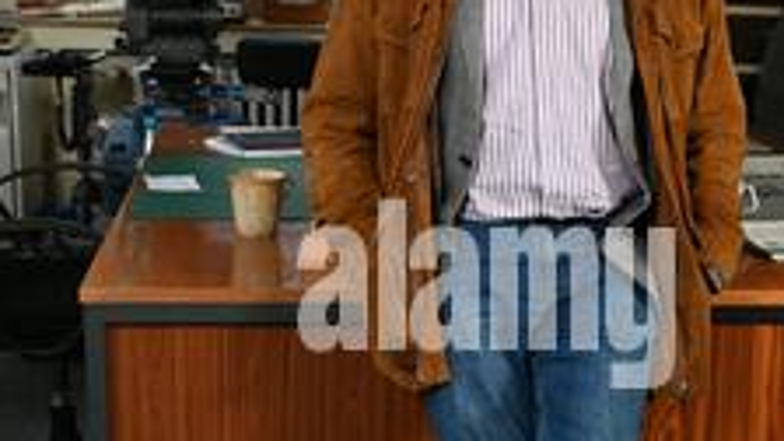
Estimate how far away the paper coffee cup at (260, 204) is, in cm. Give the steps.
Endpoints: (257, 168), (257, 240)
Actual size ≈ 11.2 cm
Size in pixels = 240 − 168 = 72 px
Focal length ≈ 1460 px
Distance from the camera = focal length × actual size ÷ size in pixels = 1460 × 11.2 ÷ 72 = 227.1 cm
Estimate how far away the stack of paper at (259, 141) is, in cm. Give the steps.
Endpoints: (204, 142), (302, 144)
Actual size ≈ 20.0 cm
Size in pixels = √((302 − 204)² + (144 − 142)²) = 98 px
Distance from the camera = focal length × actual size ÷ size in pixels = 1460 × 20.0 ÷ 98 = 298.0 cm
